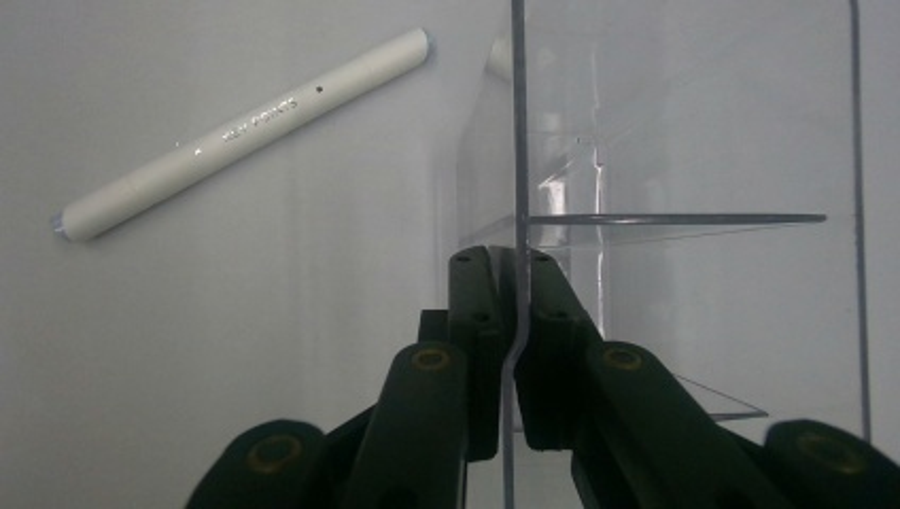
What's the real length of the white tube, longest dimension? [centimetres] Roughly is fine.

15 cm

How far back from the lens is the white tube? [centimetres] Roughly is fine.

17 cm

